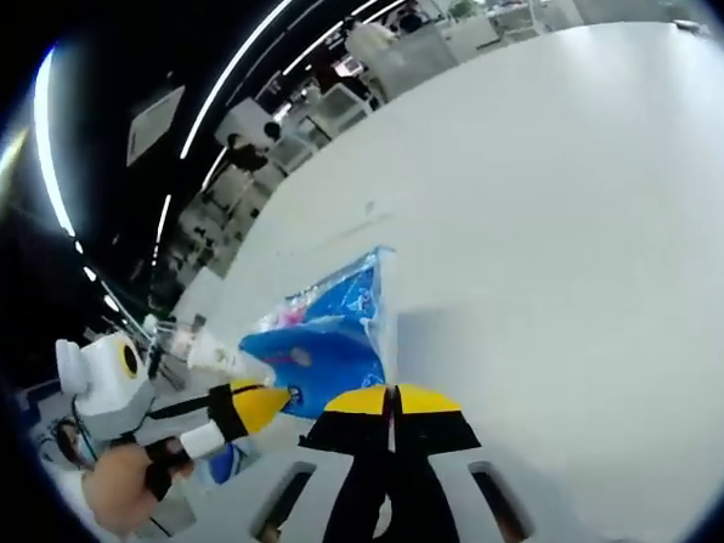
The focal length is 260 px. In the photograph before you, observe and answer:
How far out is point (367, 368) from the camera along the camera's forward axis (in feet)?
0.467

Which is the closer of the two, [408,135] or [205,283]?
[408,135]

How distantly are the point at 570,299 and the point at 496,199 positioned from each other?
11.7 cm

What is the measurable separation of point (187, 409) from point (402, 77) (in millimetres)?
1534

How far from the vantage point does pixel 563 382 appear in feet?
0.317

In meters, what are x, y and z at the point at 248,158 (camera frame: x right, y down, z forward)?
(-1.670, -1.605, 3.200)

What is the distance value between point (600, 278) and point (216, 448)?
0.895ft

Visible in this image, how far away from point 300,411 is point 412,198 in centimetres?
25.0

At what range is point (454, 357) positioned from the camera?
154 millimetres

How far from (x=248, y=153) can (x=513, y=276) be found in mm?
3863

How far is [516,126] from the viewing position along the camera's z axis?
0.751 ft

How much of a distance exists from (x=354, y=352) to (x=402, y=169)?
0.292 m

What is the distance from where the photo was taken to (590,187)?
5.22 inches

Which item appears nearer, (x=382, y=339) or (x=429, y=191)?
(x=382, y=339)

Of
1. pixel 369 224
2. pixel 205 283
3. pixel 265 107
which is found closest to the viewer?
pixel 369 224

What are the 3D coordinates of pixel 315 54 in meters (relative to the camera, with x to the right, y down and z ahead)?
(-0.659, -2.658, 2.285)

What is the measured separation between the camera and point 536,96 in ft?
0.764

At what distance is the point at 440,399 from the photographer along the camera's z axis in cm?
9.0

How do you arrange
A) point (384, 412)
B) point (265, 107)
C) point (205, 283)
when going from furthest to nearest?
point (265, 107) → point (205, 283) → point (384, 412)

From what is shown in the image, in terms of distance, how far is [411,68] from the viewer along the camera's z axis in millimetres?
1039

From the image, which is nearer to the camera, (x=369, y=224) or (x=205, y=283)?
(x=369, y=224)

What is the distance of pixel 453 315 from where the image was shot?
17.2cm

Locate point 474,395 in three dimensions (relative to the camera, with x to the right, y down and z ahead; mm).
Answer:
(65, 75, 130)
